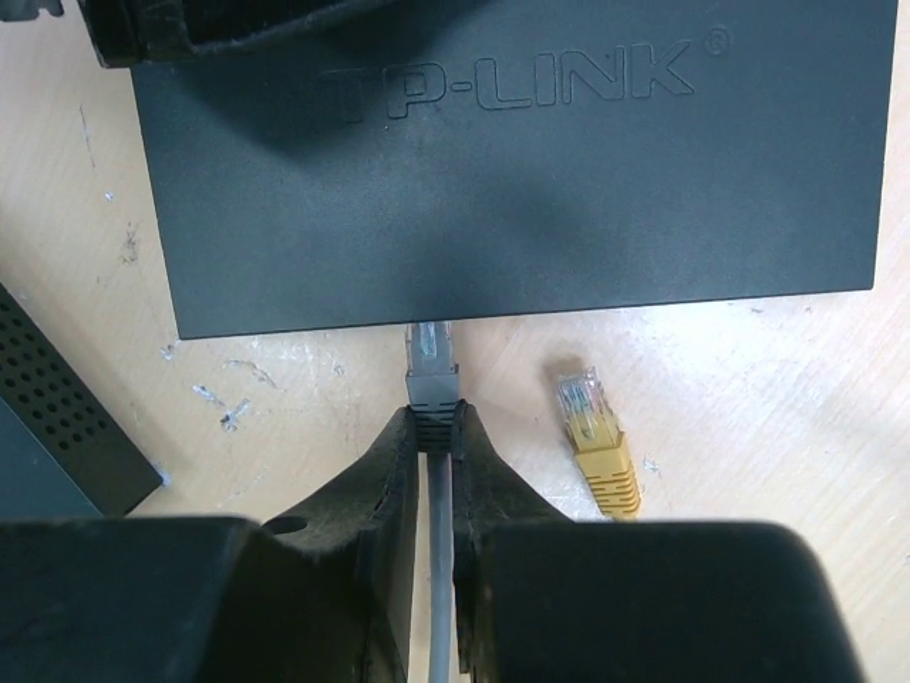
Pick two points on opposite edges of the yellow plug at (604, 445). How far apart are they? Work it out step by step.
True size ≈ 1.3 cm
Edge pixels: (577, 454), (624, 439)
Size in pixels = √((624 - 577)² + (454 - 439)²) = 49 px
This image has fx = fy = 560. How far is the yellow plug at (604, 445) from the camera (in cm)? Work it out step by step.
Distance from the camera = focal length · true size / size in pixels = 560 · 1.3 / 49 = 14.9 cm
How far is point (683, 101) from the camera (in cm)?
12.3
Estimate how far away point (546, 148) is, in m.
0.124
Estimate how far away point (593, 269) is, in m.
0.131
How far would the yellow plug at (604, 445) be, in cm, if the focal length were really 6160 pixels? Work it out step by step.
Distance from the camera = focal length · true size / size in pixels = 6160 · 1.3 / 49 = 163.4 cm
